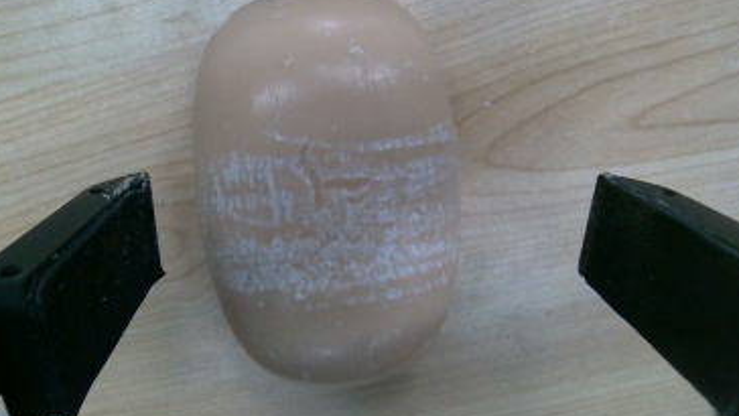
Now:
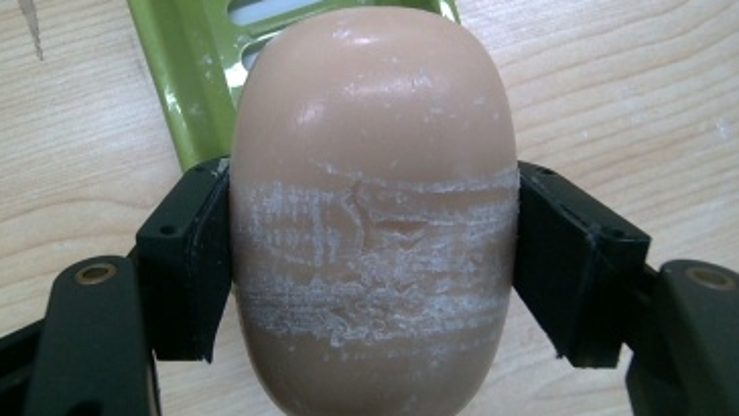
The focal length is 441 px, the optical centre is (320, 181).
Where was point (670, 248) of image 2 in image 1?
out of view
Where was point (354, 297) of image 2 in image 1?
moved
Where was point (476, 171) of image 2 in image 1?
moved
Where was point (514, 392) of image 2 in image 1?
[604, 116]
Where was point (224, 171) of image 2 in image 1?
on the gripper
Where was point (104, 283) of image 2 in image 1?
on the gripper
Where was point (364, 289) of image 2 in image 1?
moved
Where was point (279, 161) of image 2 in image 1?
moved
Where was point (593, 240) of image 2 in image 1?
on the gripper
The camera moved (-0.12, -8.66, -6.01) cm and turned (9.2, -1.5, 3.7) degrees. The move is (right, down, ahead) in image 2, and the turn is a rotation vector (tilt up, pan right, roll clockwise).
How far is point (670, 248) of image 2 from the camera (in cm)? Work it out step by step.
Match in image 1: out of view, so can't triangulate
Depth: about 16.9 cm
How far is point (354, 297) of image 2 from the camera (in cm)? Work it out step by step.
Match in image 1: it moved, so can't triangulate
Depth: about 7.7 cm
